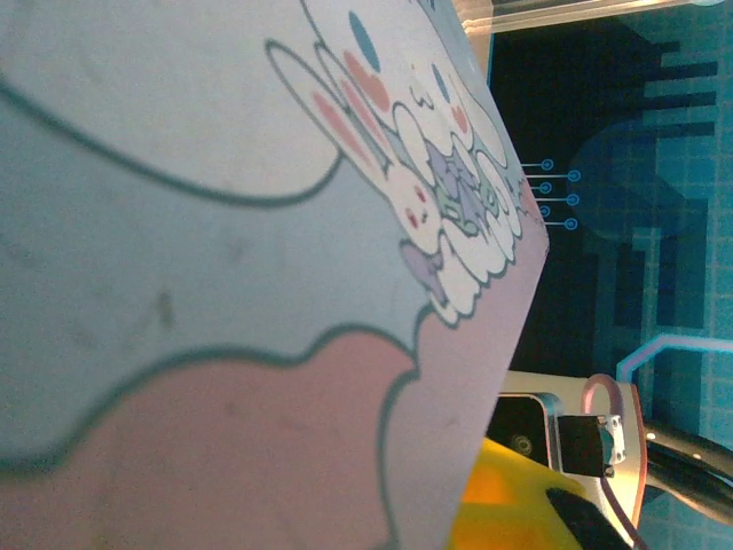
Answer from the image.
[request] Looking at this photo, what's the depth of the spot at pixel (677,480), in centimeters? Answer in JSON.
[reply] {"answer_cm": 49.0}
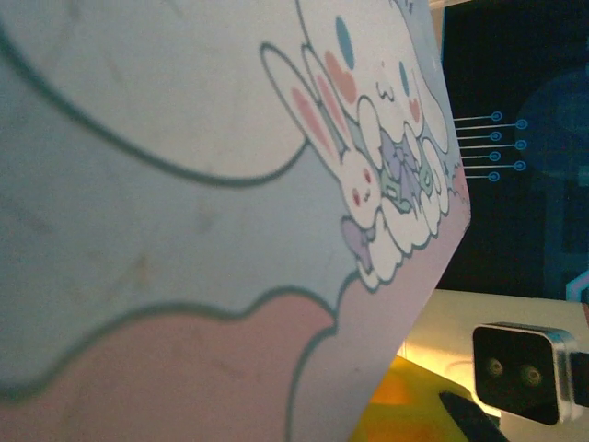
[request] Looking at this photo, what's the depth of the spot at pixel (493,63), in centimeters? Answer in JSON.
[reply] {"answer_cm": 65.5}
